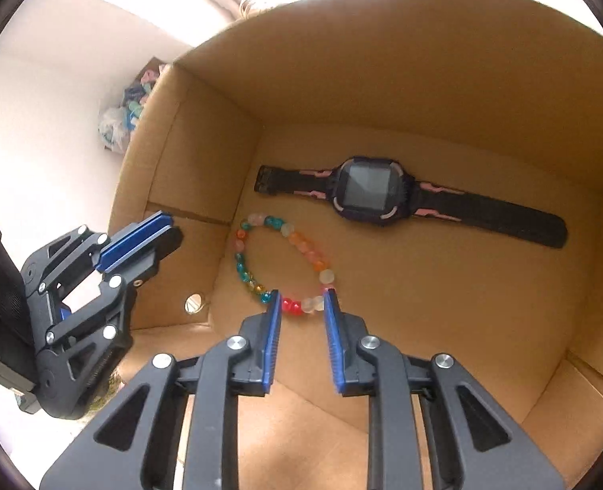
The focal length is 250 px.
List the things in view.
A cardboard box, a black watch with pink accents, a beaded bracelet, black gripper parts with blue tips, and a blurry bundle in the background.
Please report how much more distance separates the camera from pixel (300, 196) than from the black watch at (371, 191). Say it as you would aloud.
Two inches.
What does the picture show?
A robot gripper reaches over an open cardboard box that has a dark watch and a colorful beaded bracelet inside.
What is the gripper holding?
The gripper in front is open and holding nothing.
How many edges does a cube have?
Twelve edges
